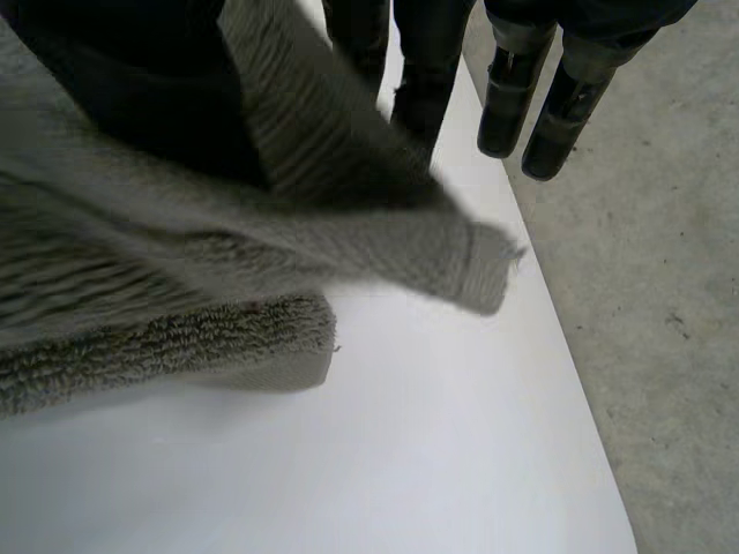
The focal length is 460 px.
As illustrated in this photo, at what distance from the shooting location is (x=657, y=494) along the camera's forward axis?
46.9 centimetres

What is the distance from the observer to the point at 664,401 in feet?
1.508

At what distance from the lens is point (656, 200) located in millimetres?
452

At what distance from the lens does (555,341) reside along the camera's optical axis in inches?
18.78

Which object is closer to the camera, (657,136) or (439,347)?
(439,347)

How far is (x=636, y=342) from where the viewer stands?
0.470m

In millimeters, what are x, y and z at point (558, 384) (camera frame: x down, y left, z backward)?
(108, -187, -438)

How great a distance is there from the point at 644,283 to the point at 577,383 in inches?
4.99

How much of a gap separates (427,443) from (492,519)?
74 millimetres

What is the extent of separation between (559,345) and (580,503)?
0.514 feet

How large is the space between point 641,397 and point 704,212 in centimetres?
19.6

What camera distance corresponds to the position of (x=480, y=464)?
0.900ft

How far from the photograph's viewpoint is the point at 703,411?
44.1 centimetres

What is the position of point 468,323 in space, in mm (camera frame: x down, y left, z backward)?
(36, -74, -327)

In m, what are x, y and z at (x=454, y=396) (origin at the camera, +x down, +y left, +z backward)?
(0.075, -0.054, -0.275)

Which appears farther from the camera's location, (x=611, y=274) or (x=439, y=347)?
(x=611, y=274)

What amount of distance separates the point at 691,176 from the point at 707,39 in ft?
0.408

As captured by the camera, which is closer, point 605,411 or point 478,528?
point 478,528

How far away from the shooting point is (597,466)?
0.455 meters

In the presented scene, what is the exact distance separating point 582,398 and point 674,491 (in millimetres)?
122

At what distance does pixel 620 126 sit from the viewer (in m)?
0.465
